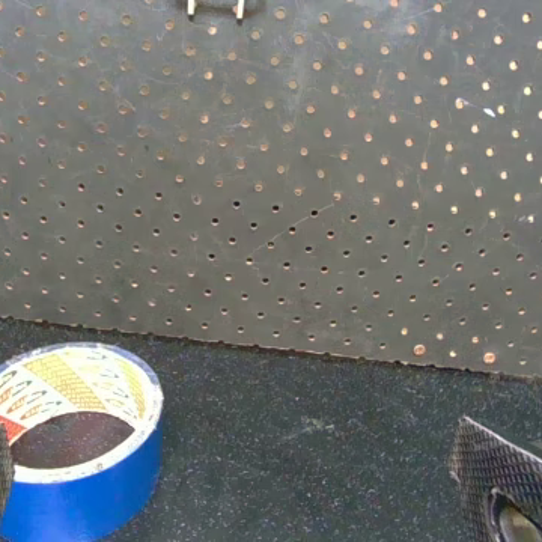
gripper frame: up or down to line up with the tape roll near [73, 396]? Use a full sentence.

To aim directly at the tape roll near [73, 396], the end effector must shift, in its own frame, down.

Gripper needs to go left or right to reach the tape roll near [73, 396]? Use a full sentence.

From the hand's current position, the tape roll near [73, 396] is to the left.

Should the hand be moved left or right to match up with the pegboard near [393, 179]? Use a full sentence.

The lateral correction needed for the pegboard near [393, 179] is to the right.

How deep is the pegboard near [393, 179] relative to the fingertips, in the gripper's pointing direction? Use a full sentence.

The gripper's remaining advance to be level with the pegboard near [393, 179] is 0.236 metres.

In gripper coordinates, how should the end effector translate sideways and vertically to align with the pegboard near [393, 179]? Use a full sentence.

Aligning the claw with the pegboard near [393, 179] in the tool frame takes 0.099 metres to the right and 0.022 metres down.

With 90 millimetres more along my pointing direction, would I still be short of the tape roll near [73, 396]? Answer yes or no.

Yes.

